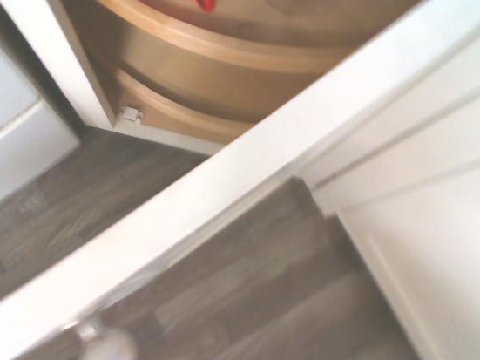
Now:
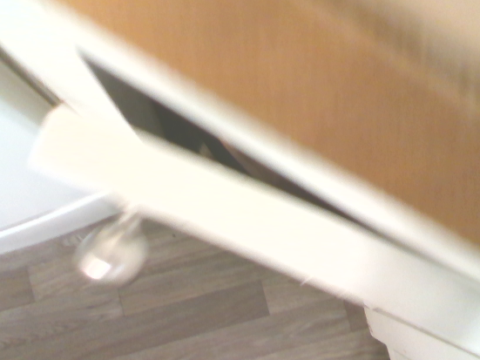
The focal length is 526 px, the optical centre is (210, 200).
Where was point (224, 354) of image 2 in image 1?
[197, 271]
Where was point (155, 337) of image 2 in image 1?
hidden
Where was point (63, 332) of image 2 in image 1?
hidden
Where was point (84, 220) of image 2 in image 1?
[28, 163]
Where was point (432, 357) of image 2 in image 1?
[364, 184]
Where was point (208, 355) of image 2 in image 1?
[183, 275]
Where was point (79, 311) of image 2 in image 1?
hidden
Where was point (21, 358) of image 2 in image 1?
hidden
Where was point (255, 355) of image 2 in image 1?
[225, 263]
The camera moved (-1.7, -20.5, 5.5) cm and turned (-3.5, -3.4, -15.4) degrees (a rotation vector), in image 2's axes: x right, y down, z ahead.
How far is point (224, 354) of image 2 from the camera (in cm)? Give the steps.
Same point in image 1: (197, 271)
Lens distortion: small
Without the rotation = (197, 271) rotated by (3.5, 3.4, 15.4) degrees = (214, 237)
Shift in y = 237 - 354 = -117 px
Pixels from centre = 237 - 200 = 37 px
Depth = (focal length · move down - pixels from centre · move ahead) / shift = (526 · (-20.5) - 37 · 5.5) / (-117) = (-10783 - 203.5) / (-117) = -10986.5 / (-117) = 93.9 cm
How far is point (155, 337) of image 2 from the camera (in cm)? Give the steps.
Same point in image 1: hidden, so can't triangulate
Depth ≈ 94.6 cm
